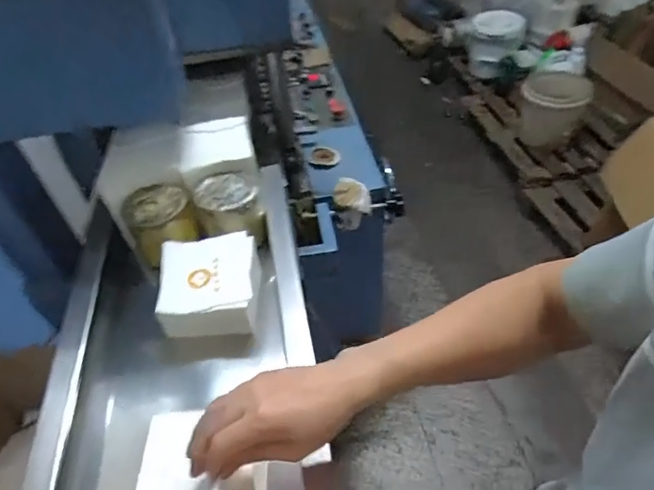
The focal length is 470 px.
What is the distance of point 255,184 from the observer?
74.8 cm

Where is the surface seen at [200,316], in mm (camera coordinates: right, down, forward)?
(-159, 91, 588)

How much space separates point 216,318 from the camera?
59.3 centimetres

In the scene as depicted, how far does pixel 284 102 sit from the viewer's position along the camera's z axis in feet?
3.073

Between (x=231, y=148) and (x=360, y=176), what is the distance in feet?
1.534

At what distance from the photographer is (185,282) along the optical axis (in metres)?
0.609

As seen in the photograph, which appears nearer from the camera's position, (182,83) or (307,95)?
(182,83)

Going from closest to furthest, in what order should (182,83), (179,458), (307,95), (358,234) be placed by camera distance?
(179,458)
(182,83)
(358,234)
(307,95)

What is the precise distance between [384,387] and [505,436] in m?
1.212

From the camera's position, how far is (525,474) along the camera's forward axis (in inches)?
52.99

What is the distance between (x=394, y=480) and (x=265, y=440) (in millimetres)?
1167

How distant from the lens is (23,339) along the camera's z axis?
4.404ft

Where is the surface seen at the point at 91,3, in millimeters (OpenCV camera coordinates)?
(-331, -341, 657)

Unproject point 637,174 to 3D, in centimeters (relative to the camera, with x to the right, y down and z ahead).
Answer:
(90.6, -20.6, 135.9)

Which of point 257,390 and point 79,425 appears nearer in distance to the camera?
point 257,390

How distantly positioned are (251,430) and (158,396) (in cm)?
59.4

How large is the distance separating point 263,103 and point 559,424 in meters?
1.244

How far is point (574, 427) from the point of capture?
137.1cm

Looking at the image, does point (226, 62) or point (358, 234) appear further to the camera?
point (358, 234)

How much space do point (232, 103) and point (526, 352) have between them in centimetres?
68.5

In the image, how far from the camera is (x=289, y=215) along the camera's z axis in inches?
30.96

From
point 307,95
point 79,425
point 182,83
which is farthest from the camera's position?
point 307,95

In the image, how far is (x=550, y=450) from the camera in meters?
1.360
